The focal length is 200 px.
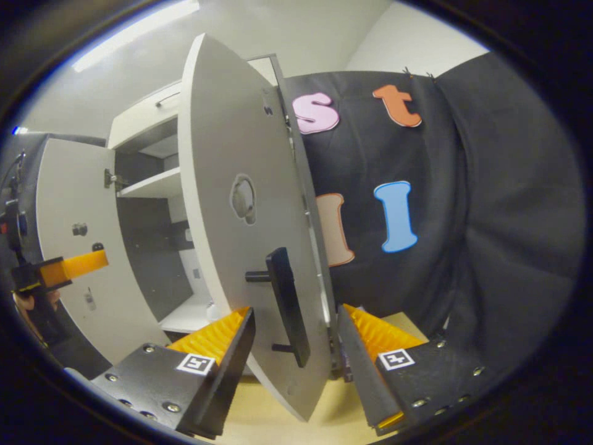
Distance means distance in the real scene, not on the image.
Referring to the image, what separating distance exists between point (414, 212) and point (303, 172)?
1.692 feet

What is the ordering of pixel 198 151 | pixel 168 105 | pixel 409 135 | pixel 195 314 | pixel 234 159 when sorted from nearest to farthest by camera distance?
pixel 198 151 → pixel 234 159 → pixel 168 105 → pixel 195 314 → pixel 409 135

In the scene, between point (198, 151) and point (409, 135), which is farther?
point (409, 135)

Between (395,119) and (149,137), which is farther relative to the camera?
(395,119)

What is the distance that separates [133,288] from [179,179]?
362 millimetres

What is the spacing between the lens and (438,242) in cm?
62.2

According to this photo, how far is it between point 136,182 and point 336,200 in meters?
0.69

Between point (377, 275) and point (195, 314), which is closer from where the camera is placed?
point (195, 314)

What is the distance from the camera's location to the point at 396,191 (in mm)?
643

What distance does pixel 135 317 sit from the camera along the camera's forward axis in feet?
1.09

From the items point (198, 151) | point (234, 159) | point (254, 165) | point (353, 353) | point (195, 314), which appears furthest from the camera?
point (195, 314)

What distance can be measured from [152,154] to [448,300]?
138.4 cm

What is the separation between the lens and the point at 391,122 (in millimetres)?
647

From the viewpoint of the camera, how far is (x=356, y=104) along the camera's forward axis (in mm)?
677

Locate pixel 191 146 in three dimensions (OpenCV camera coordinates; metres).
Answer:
(-0.072, -0.060, 0.114)

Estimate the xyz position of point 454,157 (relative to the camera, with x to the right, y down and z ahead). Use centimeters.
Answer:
(66.9, -31.6, 59.6)

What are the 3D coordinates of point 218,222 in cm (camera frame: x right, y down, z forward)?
(-5.5, 0.0, 13.5)

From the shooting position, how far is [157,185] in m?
0.44

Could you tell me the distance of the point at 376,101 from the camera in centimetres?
66.3

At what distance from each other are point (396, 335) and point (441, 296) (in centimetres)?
86.2

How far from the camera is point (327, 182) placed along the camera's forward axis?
0.69 metres

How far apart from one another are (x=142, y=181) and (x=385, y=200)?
2.477ft

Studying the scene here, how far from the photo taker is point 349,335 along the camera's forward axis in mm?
109
